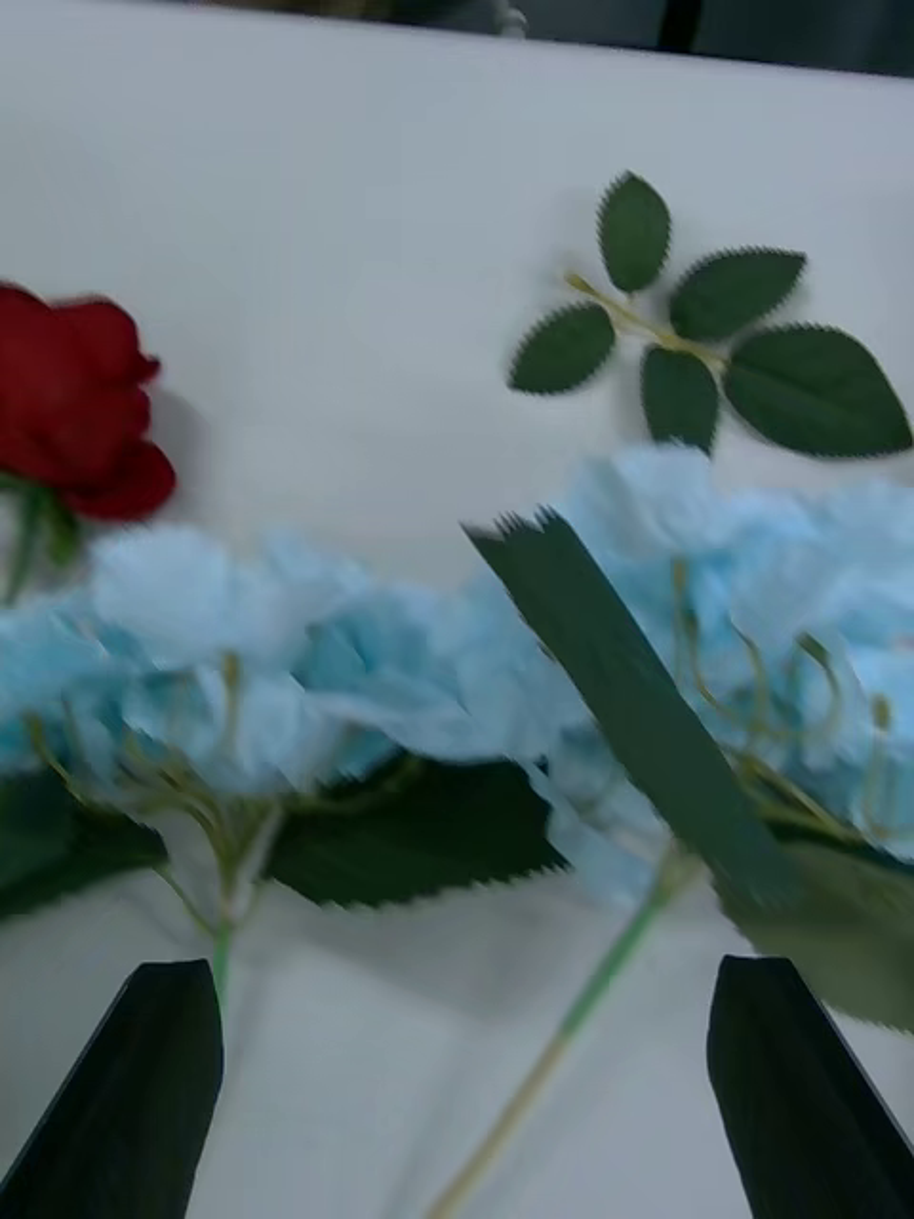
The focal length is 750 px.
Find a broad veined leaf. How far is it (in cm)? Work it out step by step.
Position in the image: (724, 294)
Opposite edges: (672, 324), (795, 252)
Apparent span = √((795 - 672)² + (324 - 252)²) = 143 px
Physical span ≈ 5.7 cm
Distance from the camera = focal length × physical span / apparent span = 750 × 5.7 / 143 = 29.9 cm
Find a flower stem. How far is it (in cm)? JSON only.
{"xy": [671, 879], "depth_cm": 23.2}
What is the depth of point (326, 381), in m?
0.29
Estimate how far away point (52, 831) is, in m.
0.20
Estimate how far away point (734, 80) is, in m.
0.34
